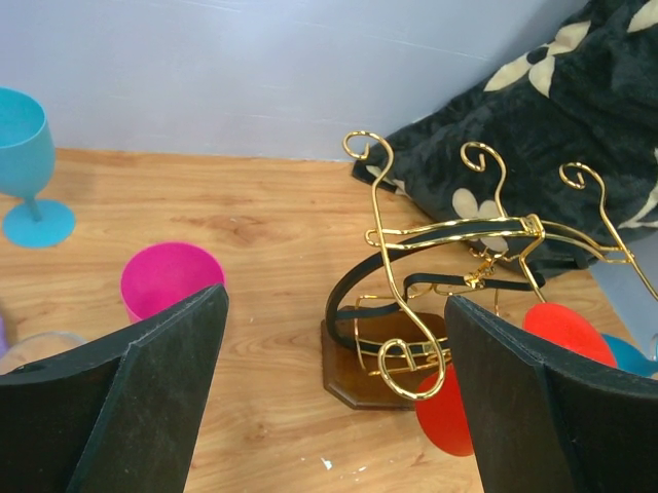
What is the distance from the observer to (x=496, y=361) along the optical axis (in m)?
0.10

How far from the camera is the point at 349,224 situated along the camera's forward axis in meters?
0.66

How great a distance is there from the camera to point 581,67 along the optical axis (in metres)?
0.51

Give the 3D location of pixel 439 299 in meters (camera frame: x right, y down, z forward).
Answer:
(0.164, 0.077, 0.631)

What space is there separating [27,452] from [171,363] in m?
0.04

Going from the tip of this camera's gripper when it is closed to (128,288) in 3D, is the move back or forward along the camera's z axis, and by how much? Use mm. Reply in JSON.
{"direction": "forward", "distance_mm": 185}

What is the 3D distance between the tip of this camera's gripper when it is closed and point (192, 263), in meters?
0.26

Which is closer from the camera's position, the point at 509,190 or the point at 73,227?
the point at 73,227

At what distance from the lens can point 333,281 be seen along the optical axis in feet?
1.93

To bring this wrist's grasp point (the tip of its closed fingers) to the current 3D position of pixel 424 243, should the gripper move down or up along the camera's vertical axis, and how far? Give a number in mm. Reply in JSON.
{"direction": "up", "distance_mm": 24}

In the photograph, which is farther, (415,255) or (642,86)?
(415,255)

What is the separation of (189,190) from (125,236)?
0.388 feet

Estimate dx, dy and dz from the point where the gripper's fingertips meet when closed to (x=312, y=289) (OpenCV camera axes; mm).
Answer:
(-32, 36, 419)

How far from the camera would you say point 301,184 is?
2.228ft

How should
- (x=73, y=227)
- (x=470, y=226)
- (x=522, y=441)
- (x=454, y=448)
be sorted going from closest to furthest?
(x=522, y=441) → (x=470, y=226) → (x=454, y=448) → (x=73, y=227)

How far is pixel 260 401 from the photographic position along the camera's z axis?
1.514 ft

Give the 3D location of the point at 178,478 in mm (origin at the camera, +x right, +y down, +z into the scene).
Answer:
(-43, 62, 109)

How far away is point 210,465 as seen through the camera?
1.344 feet

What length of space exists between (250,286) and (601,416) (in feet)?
1.66

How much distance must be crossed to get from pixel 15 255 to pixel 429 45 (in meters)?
0.61

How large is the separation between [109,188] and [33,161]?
0.17 m

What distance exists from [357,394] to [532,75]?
49.7cm

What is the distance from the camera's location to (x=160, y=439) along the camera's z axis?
9.8 centimetres

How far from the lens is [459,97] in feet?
2.17

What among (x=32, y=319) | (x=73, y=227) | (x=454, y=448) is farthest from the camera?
(x=73, y=227)

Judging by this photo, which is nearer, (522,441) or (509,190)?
(522,441)

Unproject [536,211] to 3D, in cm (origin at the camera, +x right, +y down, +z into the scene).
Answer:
(28.5, -5.6, 56.6)
